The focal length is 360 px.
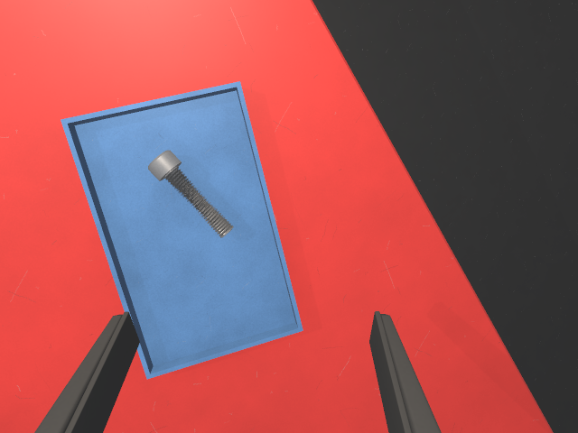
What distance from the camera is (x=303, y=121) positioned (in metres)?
0.21

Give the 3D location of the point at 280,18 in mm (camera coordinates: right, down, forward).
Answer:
(-5, -112, 206)

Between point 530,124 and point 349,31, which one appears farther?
point 530,124

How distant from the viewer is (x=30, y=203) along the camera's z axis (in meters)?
0.20

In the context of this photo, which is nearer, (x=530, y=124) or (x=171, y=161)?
(x=171, y=161)

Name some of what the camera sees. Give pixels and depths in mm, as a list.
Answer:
- tray (169, 241): 207 mm
- bolt (177, 179): 194 mm

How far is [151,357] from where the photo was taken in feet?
0.70

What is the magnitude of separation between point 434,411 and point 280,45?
0.857ft

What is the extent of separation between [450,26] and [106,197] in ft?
4.09

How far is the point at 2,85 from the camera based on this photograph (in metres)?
0.19

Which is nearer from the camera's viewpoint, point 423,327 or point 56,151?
point 56,151

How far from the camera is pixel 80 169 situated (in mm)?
187

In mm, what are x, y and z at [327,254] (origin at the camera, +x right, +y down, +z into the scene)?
(24, 24, 227)

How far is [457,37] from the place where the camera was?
113.4 cm

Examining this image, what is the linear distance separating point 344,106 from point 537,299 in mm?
1422

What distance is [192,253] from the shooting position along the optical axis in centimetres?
21.0

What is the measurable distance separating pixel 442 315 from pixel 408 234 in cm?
6.3

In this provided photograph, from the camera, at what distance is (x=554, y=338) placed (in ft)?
4.35
